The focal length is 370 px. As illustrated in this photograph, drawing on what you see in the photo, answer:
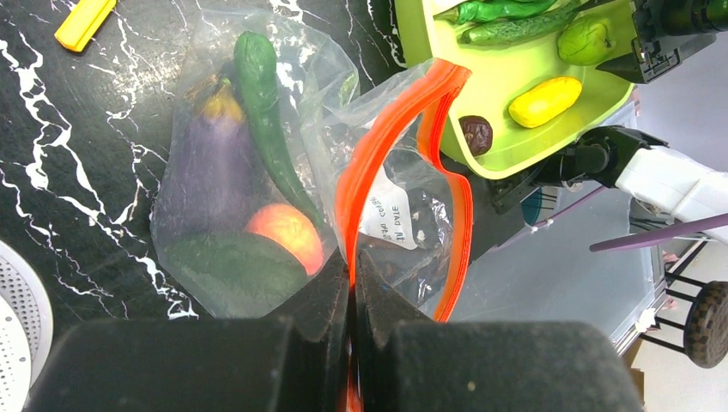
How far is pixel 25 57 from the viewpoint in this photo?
269 millimetres

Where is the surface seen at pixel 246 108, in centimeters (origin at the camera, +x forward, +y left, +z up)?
(33.0, 9.9, 9.0)

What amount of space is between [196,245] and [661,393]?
2601mm

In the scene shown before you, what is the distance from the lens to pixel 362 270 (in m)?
0.112

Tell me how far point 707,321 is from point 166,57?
5.778 feet

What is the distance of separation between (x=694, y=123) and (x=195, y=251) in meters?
0.788

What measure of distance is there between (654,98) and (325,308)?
2.631ft

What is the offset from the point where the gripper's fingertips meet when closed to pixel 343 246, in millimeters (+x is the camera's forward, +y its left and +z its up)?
(-33, 2, 6)

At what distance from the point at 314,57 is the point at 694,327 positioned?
5.406 ft

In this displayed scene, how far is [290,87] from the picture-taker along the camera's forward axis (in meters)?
0.365

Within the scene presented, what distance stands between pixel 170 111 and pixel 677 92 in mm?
765

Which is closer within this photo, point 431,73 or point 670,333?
point 431,73

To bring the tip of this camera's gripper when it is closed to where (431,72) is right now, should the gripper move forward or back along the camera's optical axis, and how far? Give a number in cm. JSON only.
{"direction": "back", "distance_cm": 2.2}

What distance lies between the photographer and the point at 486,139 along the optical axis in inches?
17.48

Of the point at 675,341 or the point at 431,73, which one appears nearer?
the point at 431,73

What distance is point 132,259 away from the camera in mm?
324

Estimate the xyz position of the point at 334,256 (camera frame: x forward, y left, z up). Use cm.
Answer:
(12.3, 0.8, -1.5)

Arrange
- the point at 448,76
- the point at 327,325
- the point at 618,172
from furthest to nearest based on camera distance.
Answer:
the point at 618,172 → the point at 448,76 → the point at 327,325

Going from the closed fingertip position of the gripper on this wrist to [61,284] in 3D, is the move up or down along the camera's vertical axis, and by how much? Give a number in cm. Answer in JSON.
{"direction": "down", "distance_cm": 4.4}

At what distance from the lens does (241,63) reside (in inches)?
12.99

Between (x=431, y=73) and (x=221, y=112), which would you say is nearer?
(x=431, y=73)

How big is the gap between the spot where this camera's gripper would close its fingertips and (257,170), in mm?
203

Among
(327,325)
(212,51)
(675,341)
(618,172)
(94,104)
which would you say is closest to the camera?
(327,325)

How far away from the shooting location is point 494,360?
3.1 cm

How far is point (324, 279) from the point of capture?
0.344 ft

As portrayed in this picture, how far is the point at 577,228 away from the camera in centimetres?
65.0

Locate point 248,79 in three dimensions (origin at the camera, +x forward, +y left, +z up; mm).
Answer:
(330, 97, 116)
